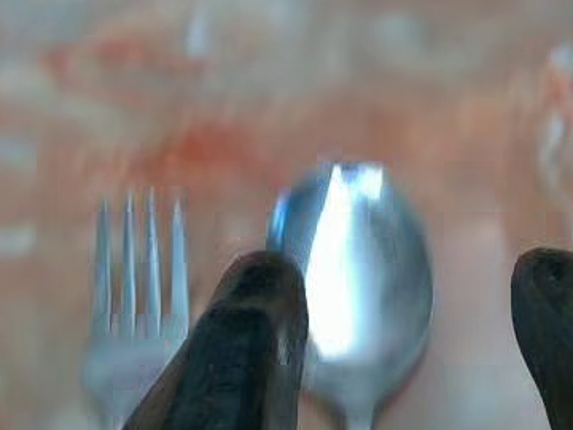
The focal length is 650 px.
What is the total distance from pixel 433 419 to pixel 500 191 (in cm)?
7.2

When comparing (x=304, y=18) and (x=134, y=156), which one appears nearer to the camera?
(x=134, y=156)

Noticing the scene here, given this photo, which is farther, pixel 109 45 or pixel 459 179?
pixel 109 45

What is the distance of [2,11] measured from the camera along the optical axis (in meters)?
0.265

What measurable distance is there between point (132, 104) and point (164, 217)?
56 millimetres

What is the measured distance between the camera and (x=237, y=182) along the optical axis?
18.5 cm

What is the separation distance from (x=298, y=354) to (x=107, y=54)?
0.576 feet

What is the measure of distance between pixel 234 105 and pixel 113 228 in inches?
2.34

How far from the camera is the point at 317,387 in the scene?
13.1 cm

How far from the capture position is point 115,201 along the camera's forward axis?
0.184 m

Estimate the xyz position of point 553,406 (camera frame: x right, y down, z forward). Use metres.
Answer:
(0.038, 0.027, 0.087)

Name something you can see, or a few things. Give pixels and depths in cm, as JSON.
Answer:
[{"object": "spoon", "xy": [355, 271], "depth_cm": 13.8}]

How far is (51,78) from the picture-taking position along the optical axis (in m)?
0.230

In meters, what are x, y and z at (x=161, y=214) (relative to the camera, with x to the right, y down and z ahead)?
(-0.034, 0.000, 0.178)

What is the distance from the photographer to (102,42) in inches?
9.57

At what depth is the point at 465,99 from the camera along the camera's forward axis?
204 mm

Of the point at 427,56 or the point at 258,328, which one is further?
the point at 427,56

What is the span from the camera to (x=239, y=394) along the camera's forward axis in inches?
2.48
